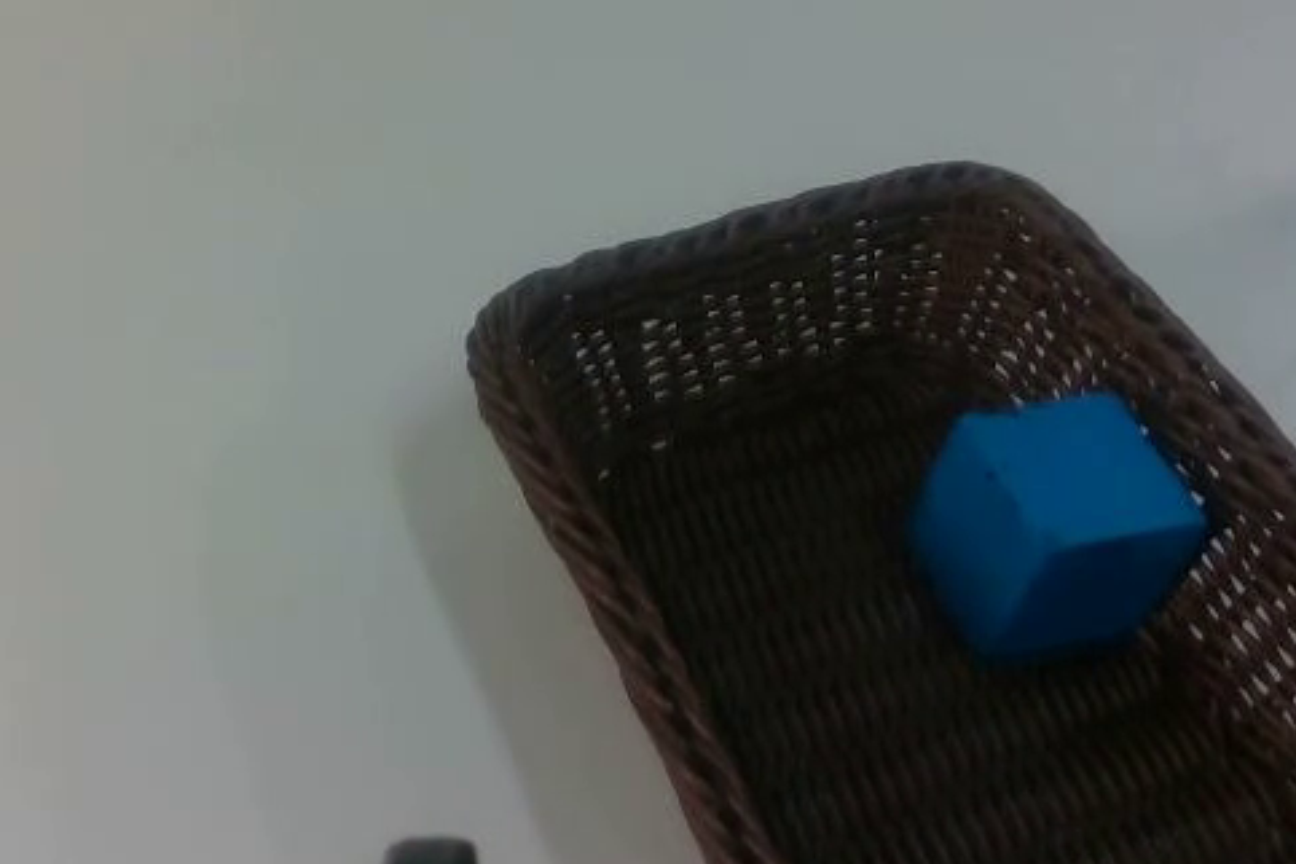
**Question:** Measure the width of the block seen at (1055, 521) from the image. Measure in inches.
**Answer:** About 2.8 inches across.

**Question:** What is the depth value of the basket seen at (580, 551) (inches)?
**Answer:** 16.7 inches or so.

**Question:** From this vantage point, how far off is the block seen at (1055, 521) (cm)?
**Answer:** The camera is 43.1 centimeters from the block seen at (1055, 521).

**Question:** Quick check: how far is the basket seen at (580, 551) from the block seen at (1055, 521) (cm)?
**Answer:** 12.4 centimeters

